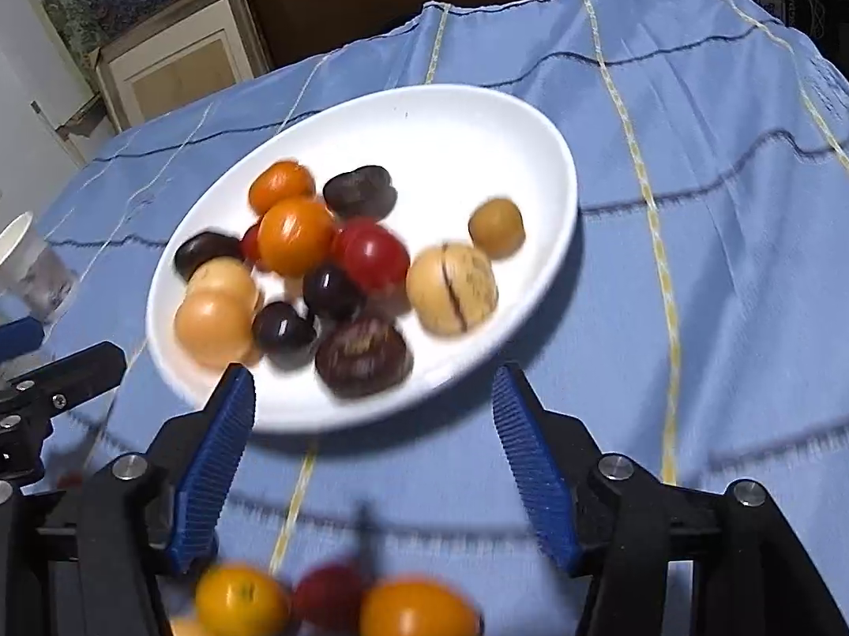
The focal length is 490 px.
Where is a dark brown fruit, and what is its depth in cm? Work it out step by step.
Position in the image: (362, 357)
Edges: (318, 373), (404, 341)
Span in pixels = sqrt((404 - 318)^2 + (373 - 341)^2) = 92 px
Real span: about 4.0 cm
Depth = focal length * real span / span in pixels = 490 * 4.0 / 92 = 21.3 cm
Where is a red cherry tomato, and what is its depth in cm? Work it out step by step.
Position in the image: (374, 257)
Edges: (351, 277), (393, 235)
Span in pixels = sqrt((393 - 351)^2 + (277 - 235)^2) = 59 px
Real span: about 2.7 cm
Depth = focal length * real span / span in pixels = 490 * 2.7 / 59 = 22.4 cm
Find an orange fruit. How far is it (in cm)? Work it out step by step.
Position in the image: (287, 179)
Edges: (248, 197), (309, 172)
Span in pixels = sqrt((309 - 248)^2 + (197 - 172)^2) = 66 px
Real span: about 4.3 cm
Depth = focal length * real span / span in pixels = 490 * 4.3 / 66 = 31.9 cm
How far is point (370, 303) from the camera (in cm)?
23.5
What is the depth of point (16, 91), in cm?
116.5
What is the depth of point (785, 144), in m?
0.188
